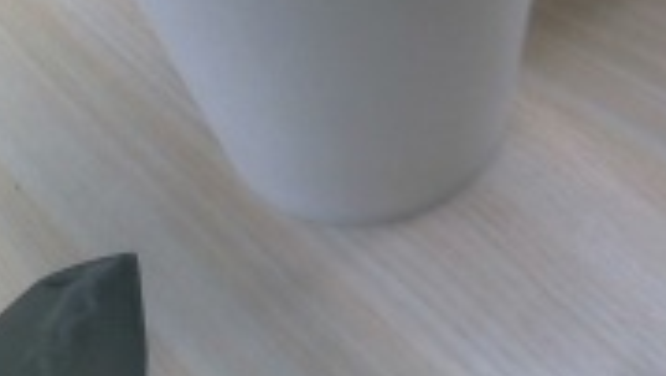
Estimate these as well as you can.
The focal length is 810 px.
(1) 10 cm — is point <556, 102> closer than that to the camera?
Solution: No
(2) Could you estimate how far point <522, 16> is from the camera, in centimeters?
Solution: About 12.7 cm
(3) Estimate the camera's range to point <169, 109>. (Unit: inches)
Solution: About 6.6 in
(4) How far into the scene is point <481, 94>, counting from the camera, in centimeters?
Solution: About 12.8 cm
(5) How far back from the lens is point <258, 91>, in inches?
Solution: About 4.7 in
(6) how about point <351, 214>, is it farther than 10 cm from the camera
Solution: Yes
